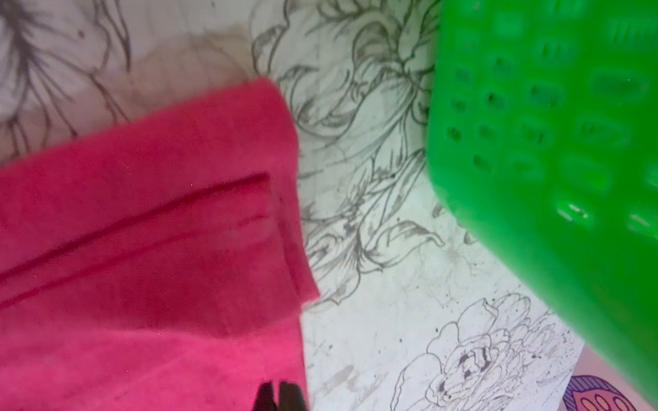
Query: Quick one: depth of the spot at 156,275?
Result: 8.1 cm
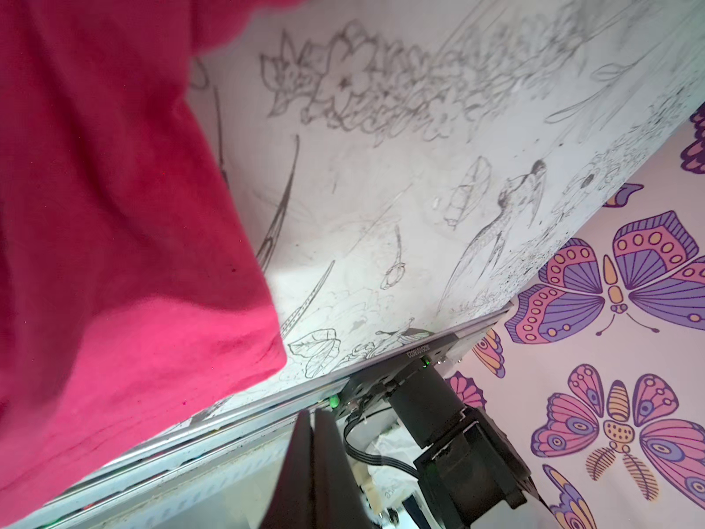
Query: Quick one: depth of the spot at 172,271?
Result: 7.7 cm
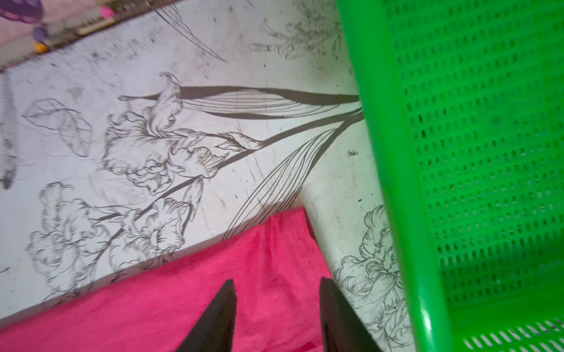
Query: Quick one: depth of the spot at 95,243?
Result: 19.5 cm
